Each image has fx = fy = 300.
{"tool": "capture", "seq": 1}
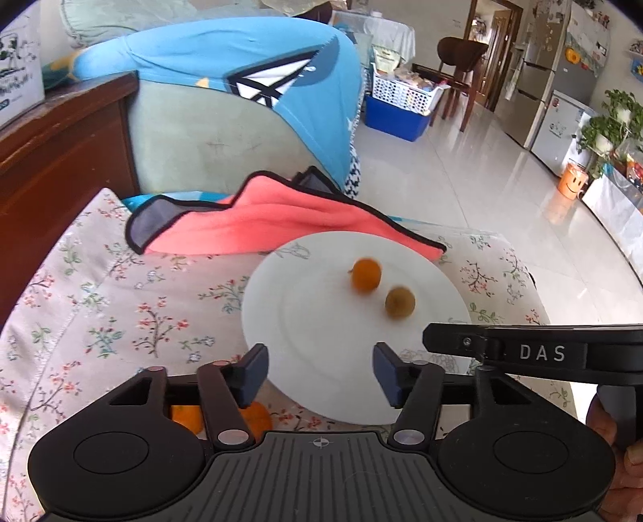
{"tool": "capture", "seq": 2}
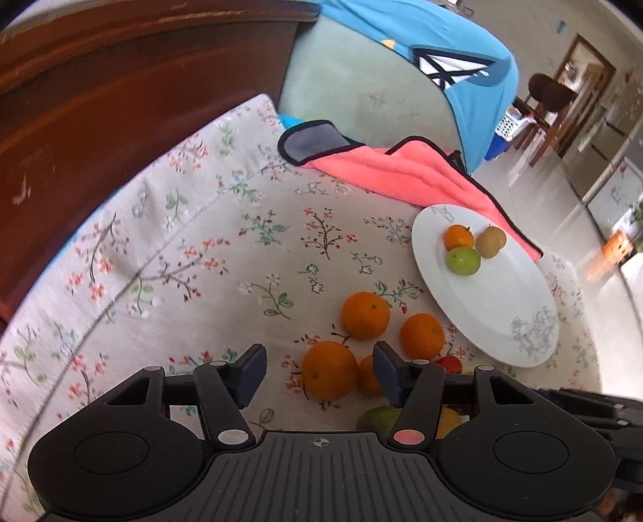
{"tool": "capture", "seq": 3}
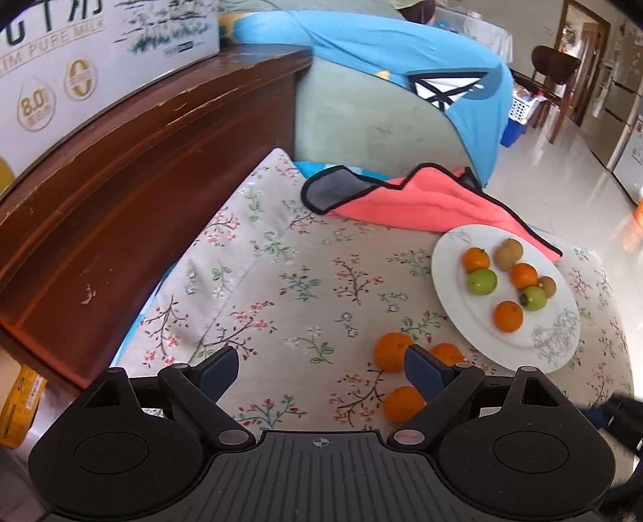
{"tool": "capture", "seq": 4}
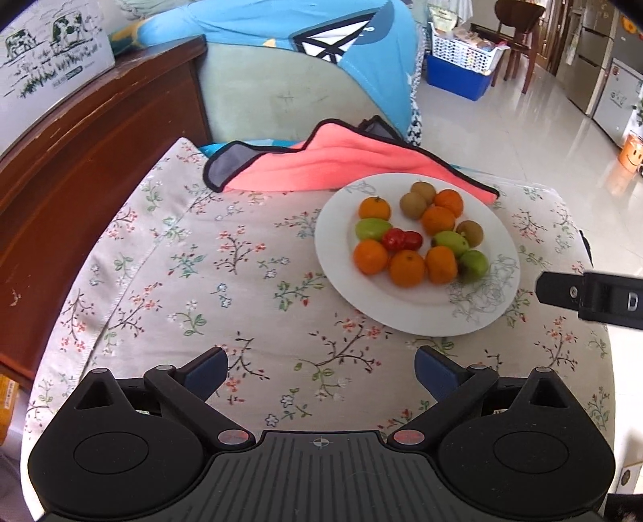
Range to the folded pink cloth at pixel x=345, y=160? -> The camera is 333 mm from the folded pink cloth at pixel x=345, y=160.
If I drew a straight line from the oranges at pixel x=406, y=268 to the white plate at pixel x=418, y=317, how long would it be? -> My estimate is 41 mm.
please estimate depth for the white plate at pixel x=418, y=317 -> It's roughly 228 mm from the lens.
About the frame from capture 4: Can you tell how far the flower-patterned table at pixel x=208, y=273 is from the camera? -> Roughly 268 mm.
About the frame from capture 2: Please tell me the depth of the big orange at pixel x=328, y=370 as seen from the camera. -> Roughly 159 mm.
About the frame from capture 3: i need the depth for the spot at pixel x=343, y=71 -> Around 349 mm.
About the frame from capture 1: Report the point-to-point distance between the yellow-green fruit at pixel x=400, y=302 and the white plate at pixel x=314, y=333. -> Roughly 81 mm in a straight line.
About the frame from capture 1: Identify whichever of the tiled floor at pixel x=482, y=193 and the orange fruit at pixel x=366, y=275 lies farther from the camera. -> the tiled floor
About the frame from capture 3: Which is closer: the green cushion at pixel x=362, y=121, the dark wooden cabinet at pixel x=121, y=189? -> The dark wooden cabinet, by the look of it.
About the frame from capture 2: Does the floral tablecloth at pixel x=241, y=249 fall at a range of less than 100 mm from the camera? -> no
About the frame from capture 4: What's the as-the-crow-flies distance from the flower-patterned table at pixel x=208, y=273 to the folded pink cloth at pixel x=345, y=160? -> Around 200 mm, point to point.
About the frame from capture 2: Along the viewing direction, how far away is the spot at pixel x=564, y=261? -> Roughly 391 mm from the viewpoint.
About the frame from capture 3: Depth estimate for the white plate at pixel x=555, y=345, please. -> Roughly 240 mm from the viewpoint.
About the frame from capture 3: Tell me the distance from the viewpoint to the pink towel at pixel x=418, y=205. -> Estimated at 346 mm.
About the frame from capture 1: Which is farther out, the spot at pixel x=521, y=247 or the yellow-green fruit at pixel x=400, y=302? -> The spot at pixel x=521, y=247, it's more distant.
